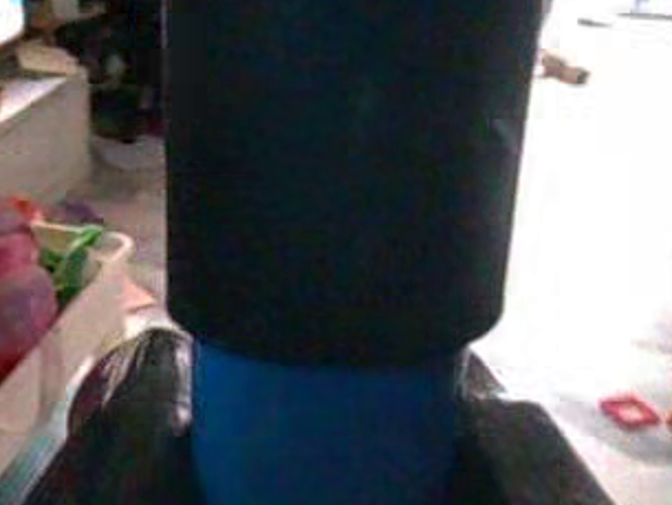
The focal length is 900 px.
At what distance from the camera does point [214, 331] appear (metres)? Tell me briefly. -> The distance between the lens and point [214, 331] is 0.06 metres.
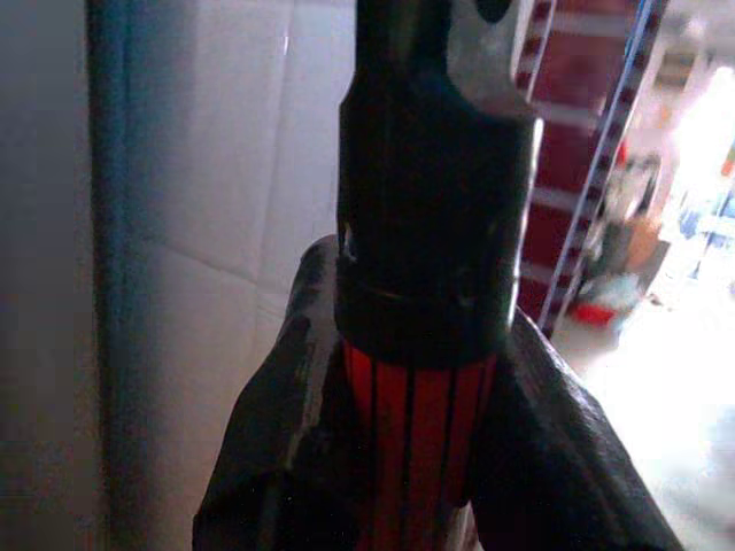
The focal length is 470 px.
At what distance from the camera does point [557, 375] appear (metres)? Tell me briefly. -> The distance between the lens and point [557, 375] is 0.06 metres.
